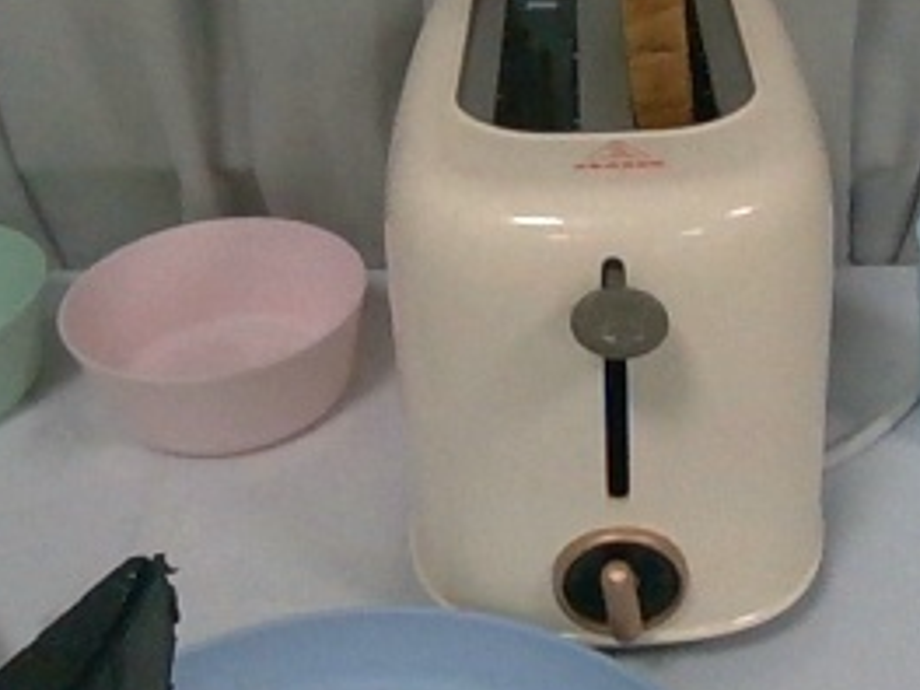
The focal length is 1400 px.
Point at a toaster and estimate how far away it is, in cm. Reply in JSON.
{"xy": [613, 288], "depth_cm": 35.9}
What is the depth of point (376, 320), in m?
0.606
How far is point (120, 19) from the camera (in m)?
0.569
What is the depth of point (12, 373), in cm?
54.5
